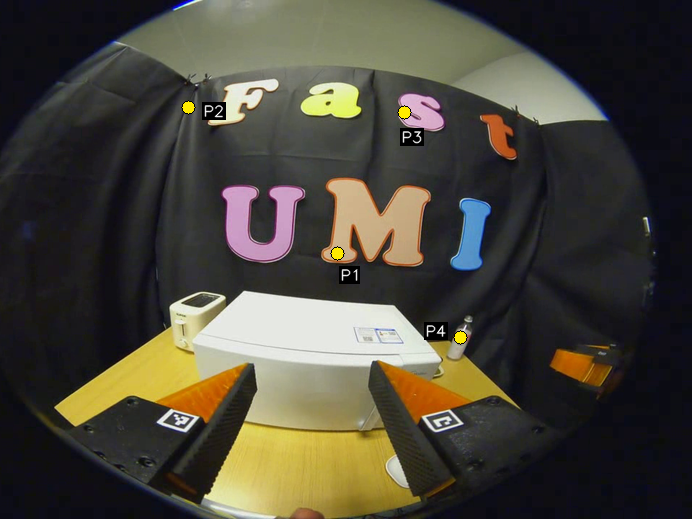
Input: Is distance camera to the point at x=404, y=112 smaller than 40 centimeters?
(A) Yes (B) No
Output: B
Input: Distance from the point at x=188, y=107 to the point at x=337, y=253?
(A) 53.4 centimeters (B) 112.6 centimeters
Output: B
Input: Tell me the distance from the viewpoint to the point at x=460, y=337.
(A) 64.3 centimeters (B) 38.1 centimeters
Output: A
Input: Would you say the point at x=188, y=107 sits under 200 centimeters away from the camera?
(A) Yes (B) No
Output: A
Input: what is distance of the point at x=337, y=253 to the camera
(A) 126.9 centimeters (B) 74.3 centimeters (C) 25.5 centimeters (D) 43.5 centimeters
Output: B
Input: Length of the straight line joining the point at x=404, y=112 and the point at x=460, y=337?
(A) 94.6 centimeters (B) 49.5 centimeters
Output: A
